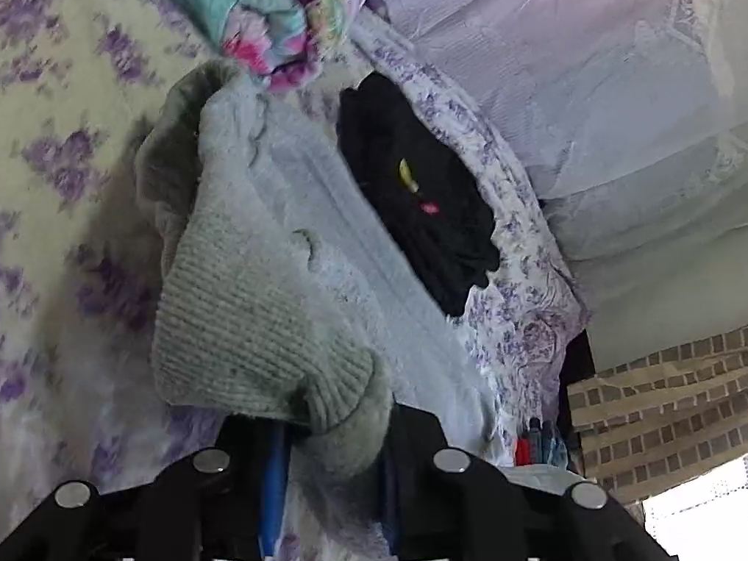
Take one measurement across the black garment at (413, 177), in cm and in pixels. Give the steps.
Real size ≈ 31.9 cm
Edges: (355, 89), (485, 286)
Size in pixels = √((485 − 355)² + (286 − 89)²) = 236 px
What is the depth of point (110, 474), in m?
0.173
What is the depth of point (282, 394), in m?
0.090
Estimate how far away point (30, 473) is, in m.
0.141
